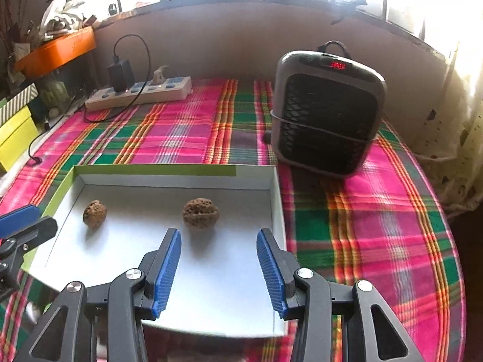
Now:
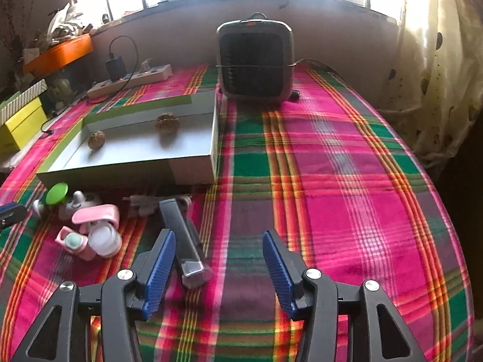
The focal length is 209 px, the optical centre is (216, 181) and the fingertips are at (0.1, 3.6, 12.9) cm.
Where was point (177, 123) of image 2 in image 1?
[216, 216]
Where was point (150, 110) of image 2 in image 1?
[171, 175]
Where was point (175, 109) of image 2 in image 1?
[210, 182]
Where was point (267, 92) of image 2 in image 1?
[335, 167]
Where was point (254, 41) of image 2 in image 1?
[338, 94]
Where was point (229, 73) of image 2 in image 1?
[289, 131]
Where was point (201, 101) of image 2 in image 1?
[251, 173]
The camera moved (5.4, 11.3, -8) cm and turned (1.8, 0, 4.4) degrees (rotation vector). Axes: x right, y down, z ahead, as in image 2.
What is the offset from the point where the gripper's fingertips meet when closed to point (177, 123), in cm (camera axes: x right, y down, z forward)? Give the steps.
In image 1: (216, 216)
Lens distortion: small
Without the rotation = (216, 216) rotated by (-1.8, 0, -4.4) degrees = (219, 223)
Parallax in y = 223 - 123 = 100 px
Pixels from centre = 223 - 181 = 42 px
Depth = (focal length · move down - pixels from centre · move ahead) / parallax = (209 · 11.3 - 42 · (-8)) / 100 = (2361.7 - (-336)) / 100 = 2697.7 / 100 = 27.0 cm
Right of the camera ≈ -5.3 cm
Down from the camera ≈ -7.8 cm
From the fingertips = (right, down, depth) - fingertips = (-5.3, -7.8, 27.0) - (0.1, 3.6, 12.9) = (-5.4, -11.4, 14.1) cm
Would the fingertips close on that exact spot? no
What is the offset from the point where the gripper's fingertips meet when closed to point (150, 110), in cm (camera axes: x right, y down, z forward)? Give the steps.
In image 1: (171, 175)
Lens distortion: too large to triangulate
Depth by eye ≈ 29.4 cm
Right of the camera ≈ -10.1 cm
Down from the camera ≈ -10.9 cm
From the fingertips = (right, down, depth) - fingertips = (-10.1, -10.9, 29.4) - (0.1, 3.6, 12.9) = (-10.2, -14.5, 16.5) cm
Would the fingertips close on that exact spot? no
